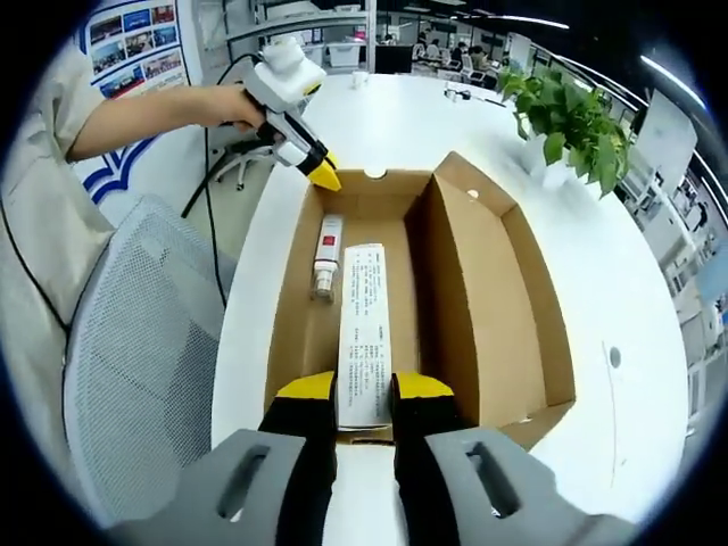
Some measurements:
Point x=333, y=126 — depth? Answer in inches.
~22.6 in
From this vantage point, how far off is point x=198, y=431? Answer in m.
~0.187 m
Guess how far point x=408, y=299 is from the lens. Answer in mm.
~279 mm
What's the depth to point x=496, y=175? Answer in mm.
~453 mm
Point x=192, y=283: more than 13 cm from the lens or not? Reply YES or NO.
YES
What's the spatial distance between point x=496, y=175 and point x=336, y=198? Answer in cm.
~37.9 cm
